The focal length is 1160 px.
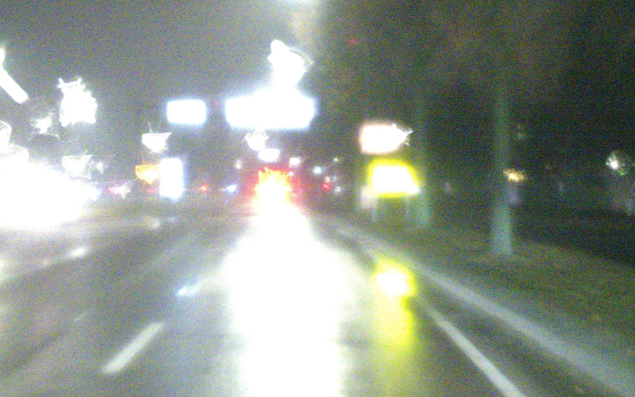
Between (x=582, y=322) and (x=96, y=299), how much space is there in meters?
6.39

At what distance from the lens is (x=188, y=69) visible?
73.4 metres

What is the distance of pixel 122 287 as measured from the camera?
52.8ft

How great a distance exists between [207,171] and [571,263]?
55670 mm

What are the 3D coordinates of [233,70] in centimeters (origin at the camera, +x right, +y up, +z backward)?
(-538, 809, -7349)

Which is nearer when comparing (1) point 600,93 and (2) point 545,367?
(2) point 545,367

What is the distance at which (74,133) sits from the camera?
33522mm

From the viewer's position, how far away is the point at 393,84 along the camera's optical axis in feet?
111

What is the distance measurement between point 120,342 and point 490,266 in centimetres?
911

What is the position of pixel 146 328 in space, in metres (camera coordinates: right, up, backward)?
(-1.73, -1.31, -11.70)

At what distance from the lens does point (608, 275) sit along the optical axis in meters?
16.9

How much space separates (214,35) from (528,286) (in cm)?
5979

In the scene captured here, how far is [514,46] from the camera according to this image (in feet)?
63.4

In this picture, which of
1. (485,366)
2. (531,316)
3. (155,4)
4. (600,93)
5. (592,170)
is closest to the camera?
(485,366)

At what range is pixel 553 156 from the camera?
68.5 meters

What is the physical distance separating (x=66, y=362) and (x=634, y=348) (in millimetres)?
4680

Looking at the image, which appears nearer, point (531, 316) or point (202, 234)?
point (531, 316)

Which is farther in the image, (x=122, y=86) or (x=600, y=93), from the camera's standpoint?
(x=122, y=86)

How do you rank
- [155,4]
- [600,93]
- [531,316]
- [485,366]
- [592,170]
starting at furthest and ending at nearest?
[155,4] > [592,170] > [600,93] > [531,316] > [485,366]

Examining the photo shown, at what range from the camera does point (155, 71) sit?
73116mm

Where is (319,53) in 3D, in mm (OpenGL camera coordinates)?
(157, 9170, -73571)

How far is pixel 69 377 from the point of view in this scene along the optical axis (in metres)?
9.18

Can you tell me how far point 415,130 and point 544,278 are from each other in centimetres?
1780
